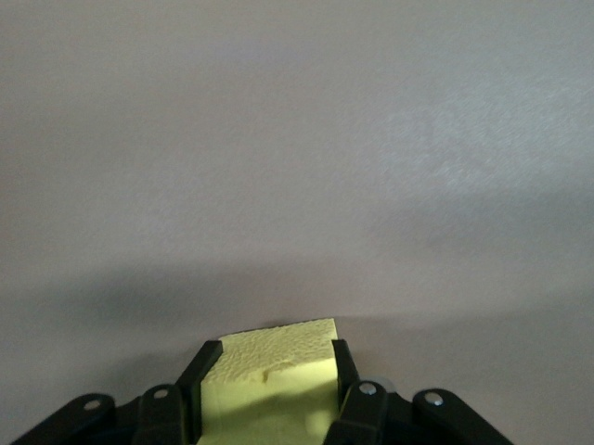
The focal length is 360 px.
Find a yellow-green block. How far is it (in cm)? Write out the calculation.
Position in the image: (269, 391)
Edges: (202, 381), (336, 381)
Size in the image = 336 - 202 = 134 px
Actual size ~ 4.7 cm
Distance from the camera = focal length * actual size / size in the image = 360 * 4.7 / 134 = 12.6 cm
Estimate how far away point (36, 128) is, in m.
0.195
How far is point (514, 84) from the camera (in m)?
0.174
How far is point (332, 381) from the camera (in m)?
0.125
